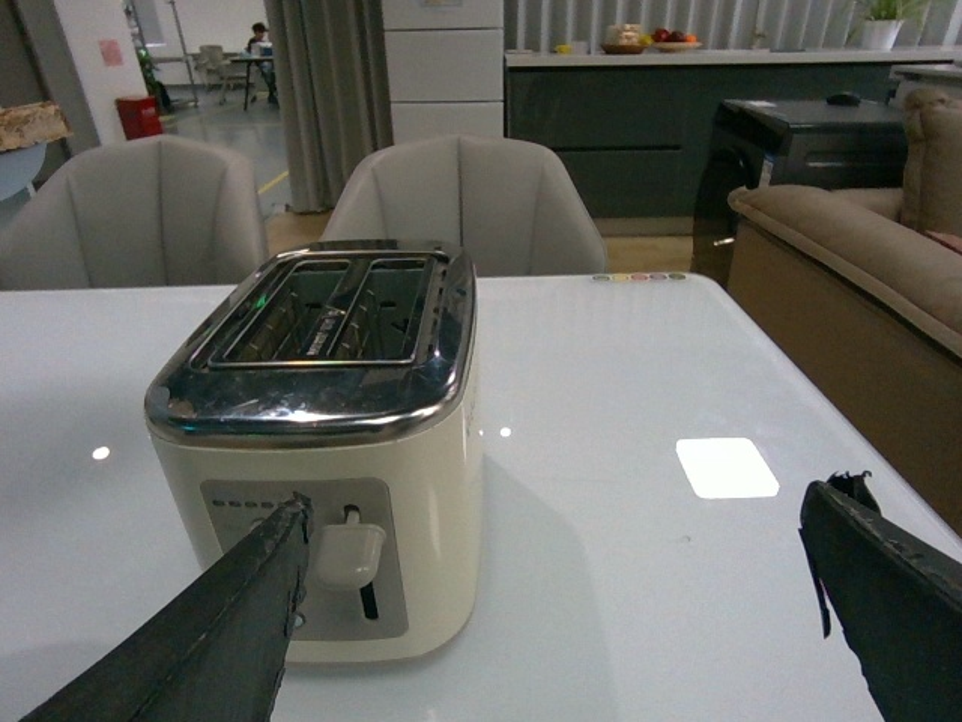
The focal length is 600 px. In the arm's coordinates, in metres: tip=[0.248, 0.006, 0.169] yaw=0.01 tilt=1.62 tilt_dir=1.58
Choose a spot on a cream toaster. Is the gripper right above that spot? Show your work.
Cream toaster: at (322, 452)
Spot straight below the gripper: below the image
Error right in the image ~ -0.080 m
Error up in the image ~ 0.131 m
Image right, in the arm's axes = (cos(yaw), sin(yaw)) = (cos(0.01), sin(0.01)) = (1.000, 0.010)
Image up, in the arm's axes = (-sin(yaw), cos(yaw)) = (-0.010, 1.000)
Move = error right * image right + error up * image up = -0.080 * (1.000, 0.010) + 0.131 * (-0.010, 1.000) = (-0.081, 0.130) m
Goal = tip + move = (0.248, 0.006) + (-0.081, 0.130) = (0.167, 0.136) m
Distance to move = sqrt((-0.081)**2 + 0.130**2) = 0.153 m
Lined up (within 0.02 m)? 0.153 >= 0.02, so no
